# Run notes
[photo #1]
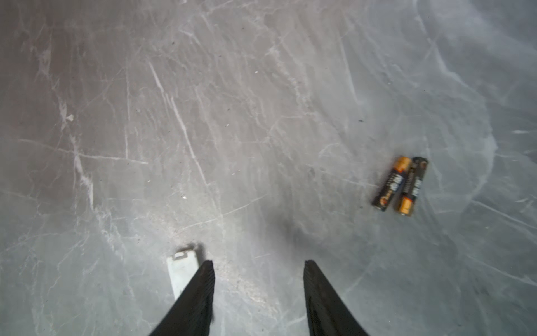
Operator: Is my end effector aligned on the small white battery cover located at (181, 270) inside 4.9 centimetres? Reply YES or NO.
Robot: NO
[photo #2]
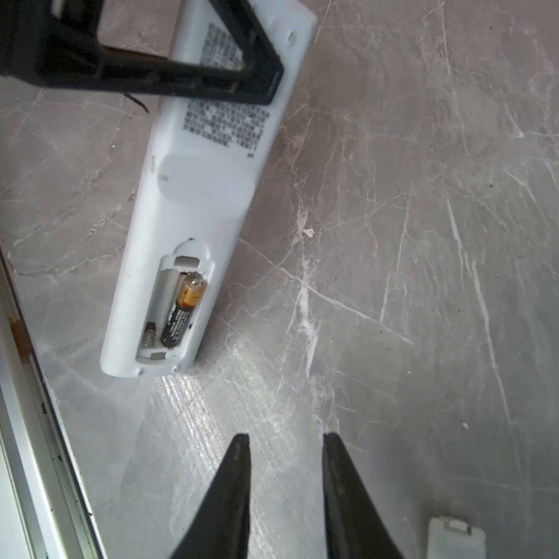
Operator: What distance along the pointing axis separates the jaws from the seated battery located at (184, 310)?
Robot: 7.6 centimetres
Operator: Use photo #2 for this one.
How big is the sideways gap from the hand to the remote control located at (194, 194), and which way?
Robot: 4.0 centimetres to the left
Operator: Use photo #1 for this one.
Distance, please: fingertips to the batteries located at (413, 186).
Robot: 13.0 centimetres
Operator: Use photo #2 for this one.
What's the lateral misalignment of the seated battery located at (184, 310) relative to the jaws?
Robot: 5.4 centimetres to the left
